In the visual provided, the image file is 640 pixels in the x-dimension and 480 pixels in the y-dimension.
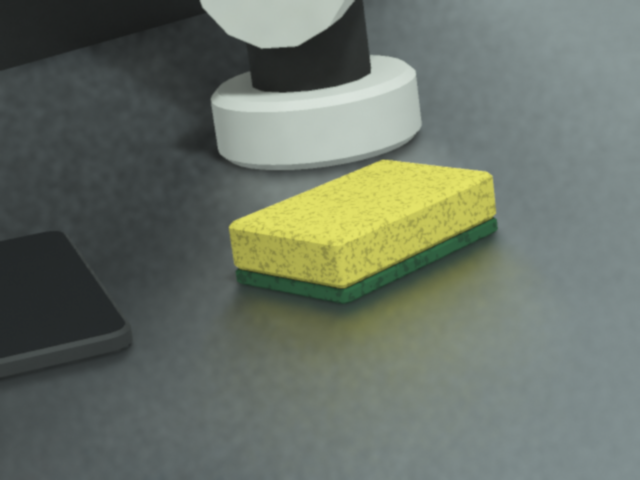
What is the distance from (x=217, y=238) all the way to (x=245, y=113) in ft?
0.37

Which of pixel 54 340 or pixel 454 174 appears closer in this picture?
pixel 54 340

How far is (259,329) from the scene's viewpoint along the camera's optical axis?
2.139 ft

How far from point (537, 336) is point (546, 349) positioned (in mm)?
13

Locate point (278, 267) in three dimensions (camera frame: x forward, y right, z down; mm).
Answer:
(685, -16, 11)

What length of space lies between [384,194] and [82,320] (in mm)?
135

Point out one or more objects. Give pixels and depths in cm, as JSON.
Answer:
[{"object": "sponge", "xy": [363, 230], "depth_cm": 66.9}]

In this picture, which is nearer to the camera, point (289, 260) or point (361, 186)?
point (289, 260)

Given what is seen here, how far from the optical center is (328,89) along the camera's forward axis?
0.87 m

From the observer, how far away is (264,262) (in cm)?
69.0

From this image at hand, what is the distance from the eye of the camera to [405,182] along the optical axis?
722mm

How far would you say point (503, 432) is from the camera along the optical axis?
1.759ft

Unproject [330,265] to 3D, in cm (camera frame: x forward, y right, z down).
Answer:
(66.4, 0.4, 1.0)

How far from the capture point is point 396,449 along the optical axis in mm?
535

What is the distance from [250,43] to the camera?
85.5cm

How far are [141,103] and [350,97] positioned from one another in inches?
9.44

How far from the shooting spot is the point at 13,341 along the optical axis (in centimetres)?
65.0

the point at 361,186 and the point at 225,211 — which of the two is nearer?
the point at 361,186
